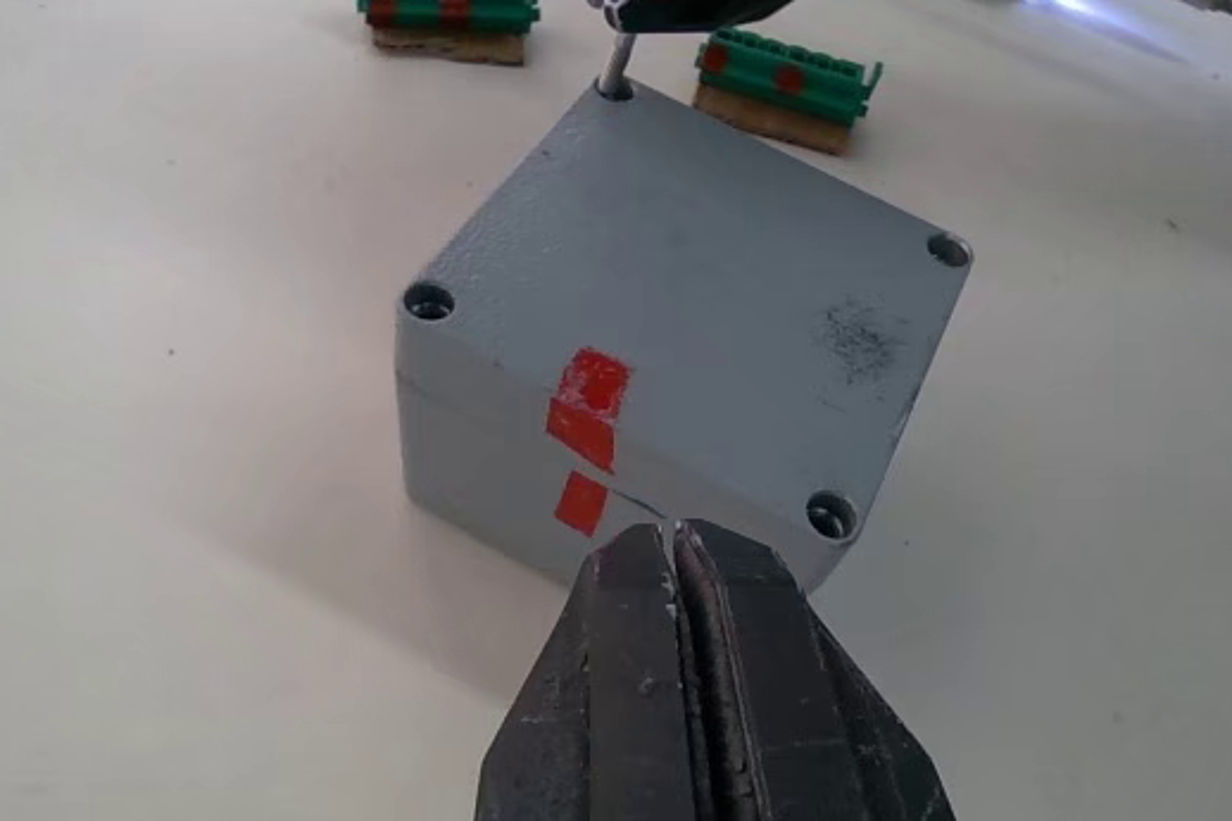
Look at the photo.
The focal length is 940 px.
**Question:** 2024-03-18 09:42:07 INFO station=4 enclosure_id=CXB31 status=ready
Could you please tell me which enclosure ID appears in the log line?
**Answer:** The enclosure ID in the log line is CXB31.

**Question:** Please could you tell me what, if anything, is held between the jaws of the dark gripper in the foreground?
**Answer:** Nothing visible

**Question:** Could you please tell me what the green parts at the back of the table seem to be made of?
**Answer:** Plastic

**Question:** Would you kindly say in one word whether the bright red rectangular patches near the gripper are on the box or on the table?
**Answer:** Box

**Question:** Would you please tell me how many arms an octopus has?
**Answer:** Eight arms

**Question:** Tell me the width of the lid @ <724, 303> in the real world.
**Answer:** 7.6 cm

